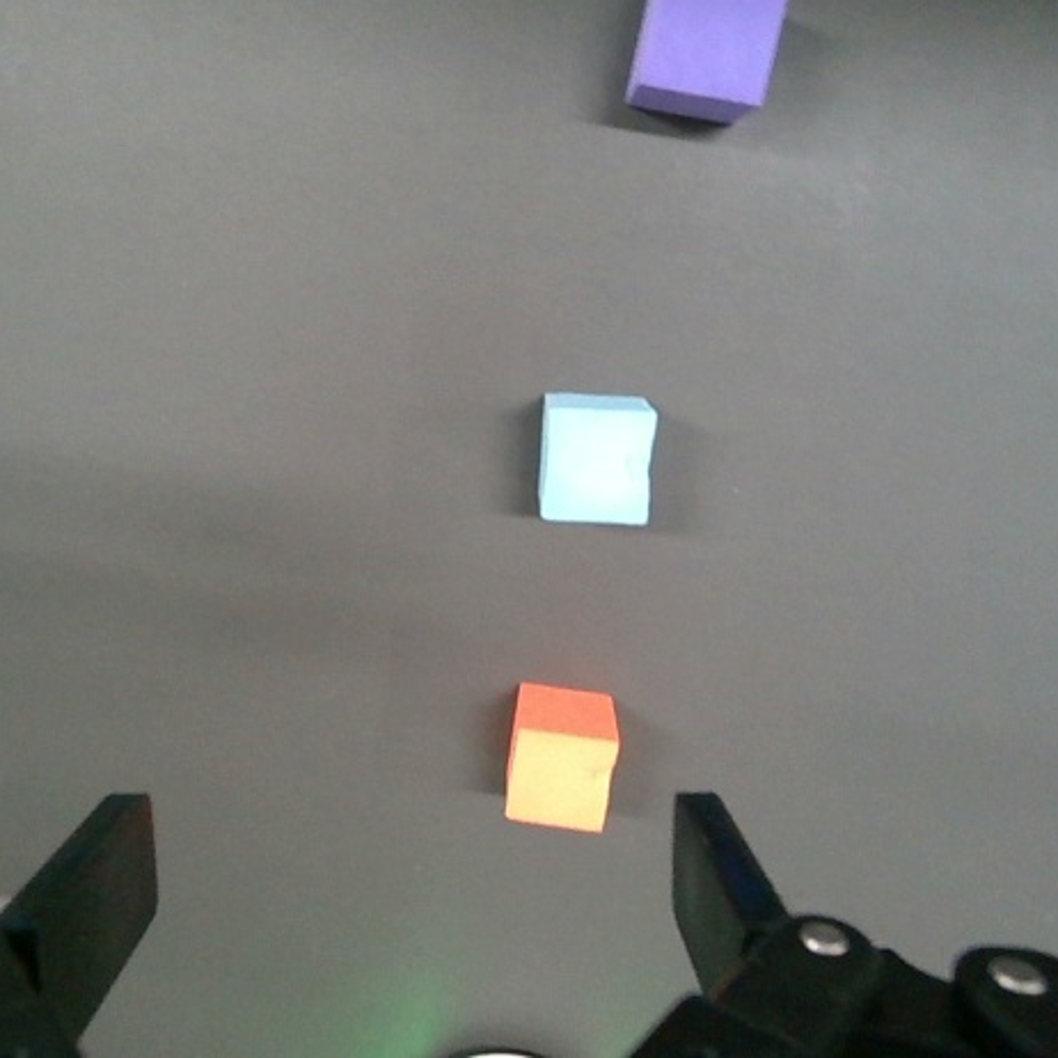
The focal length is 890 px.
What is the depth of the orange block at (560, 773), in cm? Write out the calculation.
Real size ≈ 8.3 cm
Opposite edges: (554, 824), (572, 690)
Apparent size = √((572 − 554)² + (824 − 690)²) = 135 px
Distance = focal length × real size ÷ apparent size = 890 × 8.3 ÷ 135 = 54.7 cm
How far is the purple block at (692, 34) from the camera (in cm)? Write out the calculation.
Real size ≈ 6.6 cm
Opposite edges: (642, 23), (776, 53)
Apparent size = √((776 − 642)² + (53 − 23)²) = 137 px
Distance = focal length × real size ÷ apparent size = 890 × 6.6 ÷ 137 = 42.9 cm
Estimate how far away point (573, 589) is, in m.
0.56
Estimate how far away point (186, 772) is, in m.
0.62
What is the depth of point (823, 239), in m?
0.50
